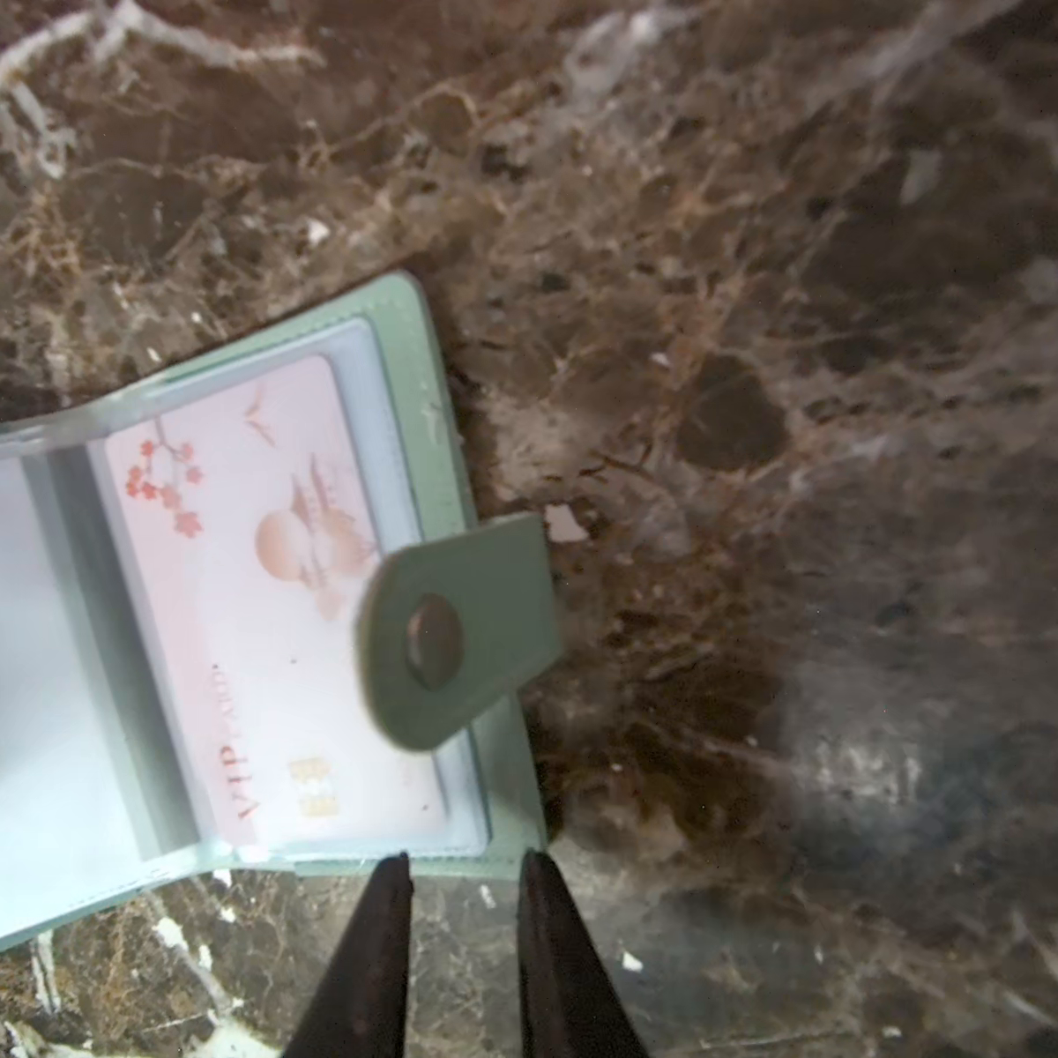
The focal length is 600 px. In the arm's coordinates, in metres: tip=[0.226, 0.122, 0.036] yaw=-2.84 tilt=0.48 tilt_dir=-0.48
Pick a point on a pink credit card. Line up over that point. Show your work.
Pink credit card: at (261, 622)
Where the gripper would land: (487, 822)
Offset right in the image ≈ -0.045 m
Offset up in the image ≈ 0.033 m
Image right, in the arm's axes = (cos(yaw), sin(yaw)) = (cos(-2.84), sin(-2.84)) = (-0.955, -0.297)
Image up, in the arm's axes = (-sin(yaw), cos(yaw)) = (0.297, -0.955)
Move = offset right · image right + offset up · image up = -0.045 · (-0.955, -0.297) + 0.033 · (0.297, -0.955) = (0.053, -0.018) m
New position = tip + move = (0.226, 0.122) + (0.053, -0.018) = (0.279, 0.104) m
Distance to move = √(0.053² + (-0.018)²) = 0.056 m
Lined up before moving (within 0.02 m)? 0.056 ≥ 0.02, so no
